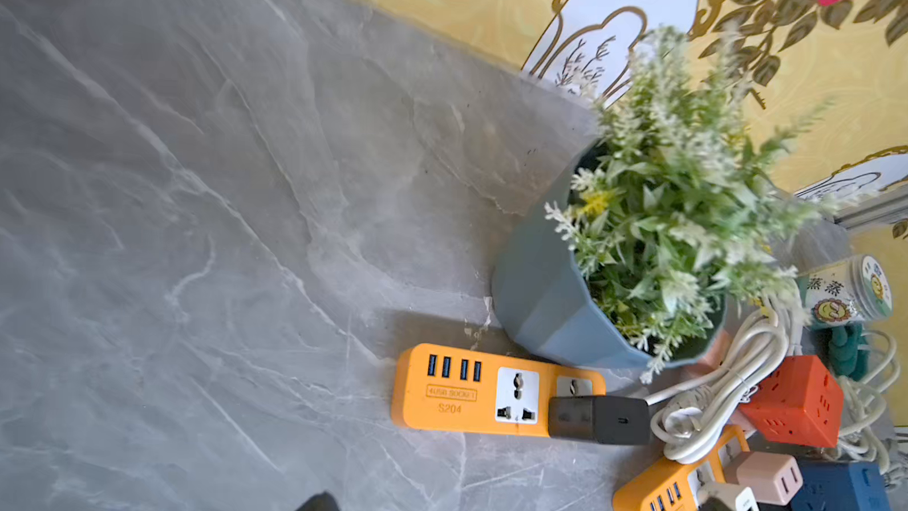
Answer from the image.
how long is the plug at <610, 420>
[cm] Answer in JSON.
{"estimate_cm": 6.5}
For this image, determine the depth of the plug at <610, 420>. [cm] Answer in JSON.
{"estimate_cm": 23.8}
